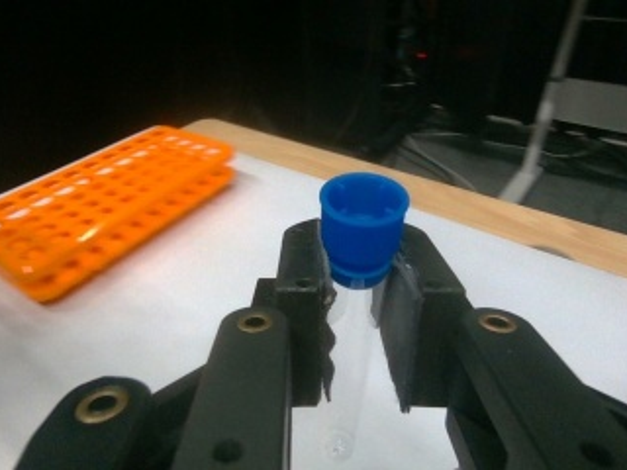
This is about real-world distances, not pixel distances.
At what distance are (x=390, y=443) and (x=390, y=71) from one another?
70.10 inches

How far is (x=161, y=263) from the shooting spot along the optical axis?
386 mm

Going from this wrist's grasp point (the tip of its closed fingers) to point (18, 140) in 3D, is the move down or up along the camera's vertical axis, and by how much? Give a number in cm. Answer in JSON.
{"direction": "up", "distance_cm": 23.6}

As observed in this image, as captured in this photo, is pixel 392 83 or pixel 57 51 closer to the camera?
pixel 57 51

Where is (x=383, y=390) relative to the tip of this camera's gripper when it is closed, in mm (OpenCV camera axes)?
(38, 95, 165)

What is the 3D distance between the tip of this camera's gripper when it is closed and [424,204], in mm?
390

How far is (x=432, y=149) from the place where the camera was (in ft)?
6.23

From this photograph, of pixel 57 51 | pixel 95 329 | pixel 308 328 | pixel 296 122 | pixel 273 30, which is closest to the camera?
pixel 308 328

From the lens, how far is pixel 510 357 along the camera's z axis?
0.06 meters

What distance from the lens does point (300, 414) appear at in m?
0.26

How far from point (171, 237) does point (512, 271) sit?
12.36 inches

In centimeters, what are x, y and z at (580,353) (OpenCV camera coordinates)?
(18.5, 8.2, 29.5)

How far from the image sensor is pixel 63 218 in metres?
0.37

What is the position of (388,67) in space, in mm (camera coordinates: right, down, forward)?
(322, -713, 1811)

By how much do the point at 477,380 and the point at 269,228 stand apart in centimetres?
37.0

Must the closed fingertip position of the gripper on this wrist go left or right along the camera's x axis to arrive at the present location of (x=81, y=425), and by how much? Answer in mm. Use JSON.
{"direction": "left", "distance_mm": 36}

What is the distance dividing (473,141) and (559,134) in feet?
1.29

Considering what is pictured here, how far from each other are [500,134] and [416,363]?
7.080 ft

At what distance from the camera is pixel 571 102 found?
1.48 m

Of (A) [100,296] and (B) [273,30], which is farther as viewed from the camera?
(B) [273,30]

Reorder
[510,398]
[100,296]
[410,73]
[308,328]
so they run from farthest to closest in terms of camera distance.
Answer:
1. [410,73]
2. [100,296]
3. [308,328]
4. [510,398]

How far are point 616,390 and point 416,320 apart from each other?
27.8 centimetres

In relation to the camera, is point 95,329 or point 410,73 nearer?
point 95,329

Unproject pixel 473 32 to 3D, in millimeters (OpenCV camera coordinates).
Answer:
(625, -794, 1662)

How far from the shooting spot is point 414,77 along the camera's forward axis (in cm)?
191.2

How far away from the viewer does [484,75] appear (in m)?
1.60

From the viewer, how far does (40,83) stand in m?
1.04
